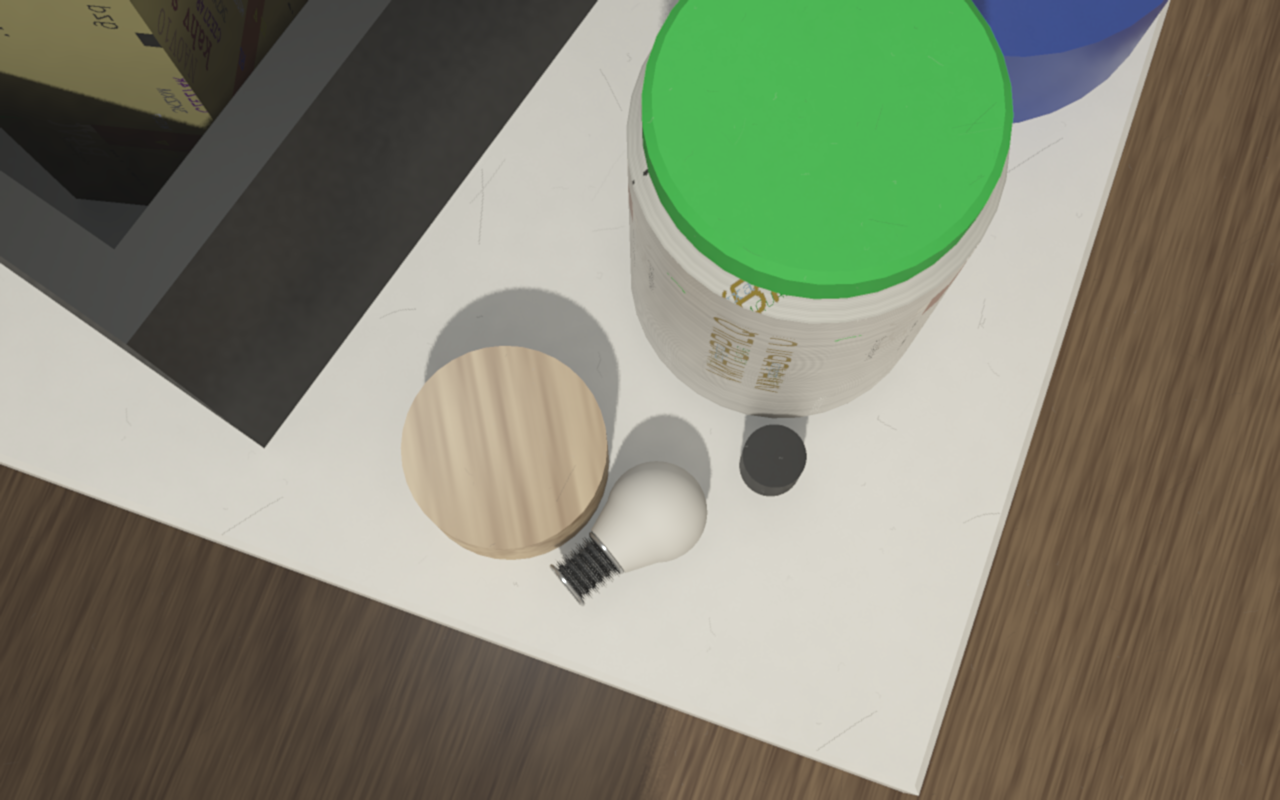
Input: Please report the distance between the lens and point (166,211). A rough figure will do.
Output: 329 millimeters.
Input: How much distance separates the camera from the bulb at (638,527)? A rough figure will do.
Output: 413 millimeters.
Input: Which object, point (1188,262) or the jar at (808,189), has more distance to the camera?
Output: Point (1188,262).
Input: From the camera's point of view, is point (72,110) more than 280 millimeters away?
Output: Yes.
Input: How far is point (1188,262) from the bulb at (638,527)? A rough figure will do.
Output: 1070 millimeters.
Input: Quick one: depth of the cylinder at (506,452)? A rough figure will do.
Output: 415 millimeters.
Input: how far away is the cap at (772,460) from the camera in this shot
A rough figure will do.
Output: 424 millimeters.
